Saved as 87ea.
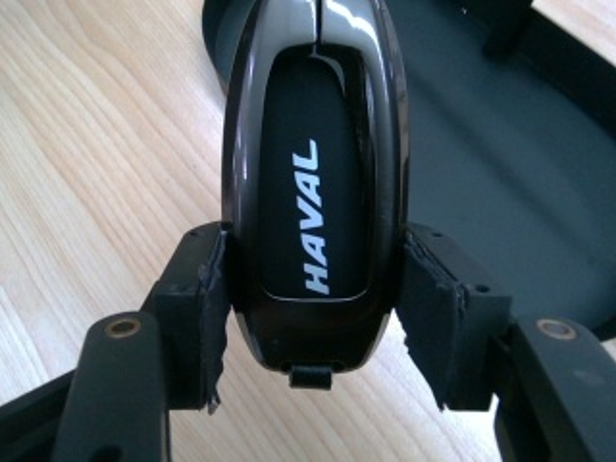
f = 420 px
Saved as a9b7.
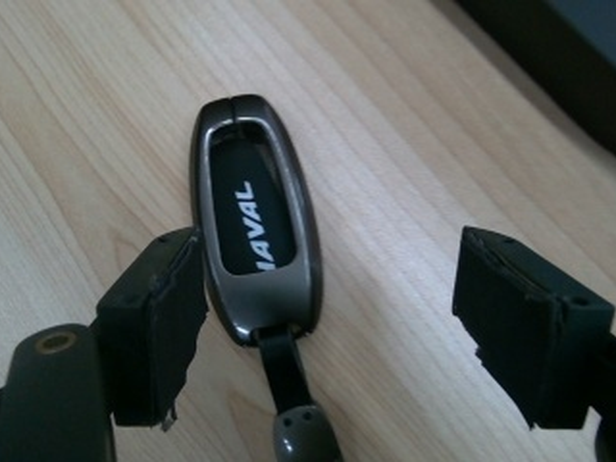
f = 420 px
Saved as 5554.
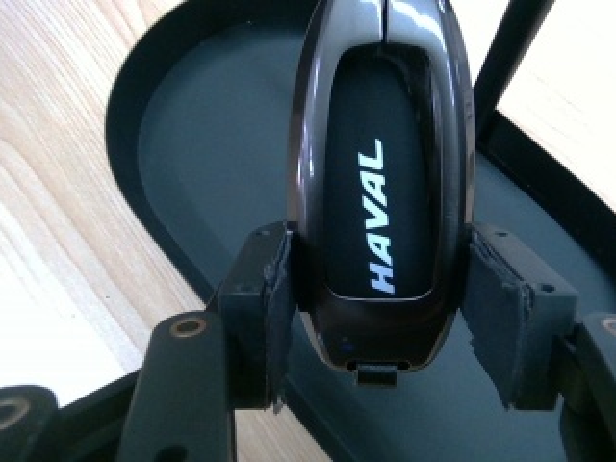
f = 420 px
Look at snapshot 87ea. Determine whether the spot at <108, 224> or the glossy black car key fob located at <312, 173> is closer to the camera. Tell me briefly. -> The glossy black car key fob located at <312, 173> is closest.
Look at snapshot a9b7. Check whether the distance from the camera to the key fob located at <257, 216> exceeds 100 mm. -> Yep
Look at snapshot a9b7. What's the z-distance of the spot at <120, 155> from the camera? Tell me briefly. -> The spot at <120, 155> sits about 160 mm away.
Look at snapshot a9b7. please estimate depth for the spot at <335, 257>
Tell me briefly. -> 155 mm, roughly.
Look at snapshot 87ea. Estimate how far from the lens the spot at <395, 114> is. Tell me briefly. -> Approximately 88 mm.
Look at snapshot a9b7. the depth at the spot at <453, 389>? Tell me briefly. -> About 148 mm from the camera.
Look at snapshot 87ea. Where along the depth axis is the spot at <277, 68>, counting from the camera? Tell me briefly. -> Close to 87 mm.
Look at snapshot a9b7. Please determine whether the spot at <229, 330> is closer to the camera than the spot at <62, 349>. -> Nope
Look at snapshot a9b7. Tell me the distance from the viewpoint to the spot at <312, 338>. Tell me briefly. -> That's 150 mm.
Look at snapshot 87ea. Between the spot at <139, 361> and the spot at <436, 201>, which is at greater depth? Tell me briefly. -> The spot at <436, 201>, it's more distant.
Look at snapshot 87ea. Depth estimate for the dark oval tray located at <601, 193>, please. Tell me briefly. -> Around 236 mm.
